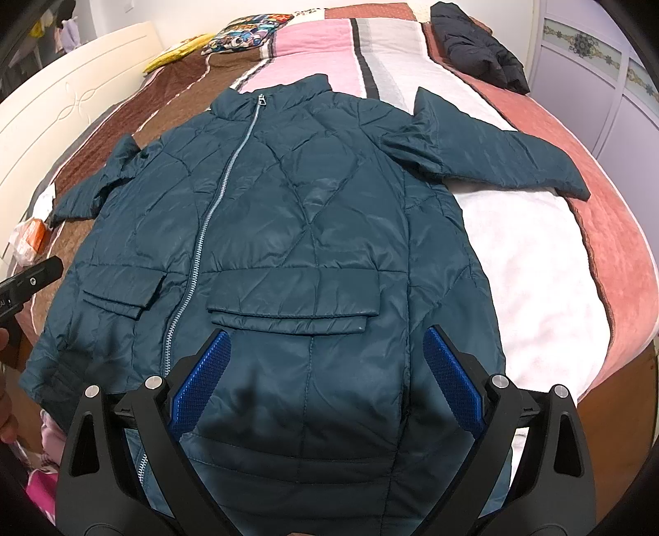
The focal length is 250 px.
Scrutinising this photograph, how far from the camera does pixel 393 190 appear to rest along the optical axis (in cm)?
25.1

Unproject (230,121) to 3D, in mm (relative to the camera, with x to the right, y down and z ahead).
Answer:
(-168, -246, 365)

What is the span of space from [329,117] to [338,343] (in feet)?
1.056

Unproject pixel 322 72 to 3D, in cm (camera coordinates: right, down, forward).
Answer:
(-1.3, -54.0, 56.2)

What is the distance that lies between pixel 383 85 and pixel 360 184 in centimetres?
41.3

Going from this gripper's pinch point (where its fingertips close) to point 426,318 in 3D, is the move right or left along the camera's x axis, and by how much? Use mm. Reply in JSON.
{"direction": "right", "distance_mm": 72}

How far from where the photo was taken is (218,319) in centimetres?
18.6

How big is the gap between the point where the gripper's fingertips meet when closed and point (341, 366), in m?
0.046

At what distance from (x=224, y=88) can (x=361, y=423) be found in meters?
0.850

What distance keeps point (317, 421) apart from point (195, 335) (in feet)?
0.383

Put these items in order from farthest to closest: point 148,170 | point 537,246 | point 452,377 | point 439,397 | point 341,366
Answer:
point 148,170, point 537,246, point 341,366, point 439,397, point 452,377

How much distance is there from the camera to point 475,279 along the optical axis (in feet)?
0.601

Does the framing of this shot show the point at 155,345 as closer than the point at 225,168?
Yes

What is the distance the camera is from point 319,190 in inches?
9.96

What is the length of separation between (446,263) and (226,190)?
0.812 feet

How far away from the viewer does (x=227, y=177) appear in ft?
0.937

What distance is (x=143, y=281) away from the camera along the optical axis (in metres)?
0.209

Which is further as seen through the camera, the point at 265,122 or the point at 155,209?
the point at 265,122

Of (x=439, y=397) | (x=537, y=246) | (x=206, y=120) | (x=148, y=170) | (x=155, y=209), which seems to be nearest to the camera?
(x=439, y=397)

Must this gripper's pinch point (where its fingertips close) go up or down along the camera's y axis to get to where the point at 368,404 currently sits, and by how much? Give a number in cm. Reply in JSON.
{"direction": "down", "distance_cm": 5.3}

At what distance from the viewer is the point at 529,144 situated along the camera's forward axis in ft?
0.973

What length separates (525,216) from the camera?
9.55 inches

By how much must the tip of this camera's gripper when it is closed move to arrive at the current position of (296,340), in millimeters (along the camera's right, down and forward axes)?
(-23, 19, 49)

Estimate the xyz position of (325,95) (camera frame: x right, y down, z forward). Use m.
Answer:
(-0.003, -0.293, 0.369)

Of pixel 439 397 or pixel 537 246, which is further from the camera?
pixel 537 246

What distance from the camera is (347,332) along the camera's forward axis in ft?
0.575

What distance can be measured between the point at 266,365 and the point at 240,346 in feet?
0.085
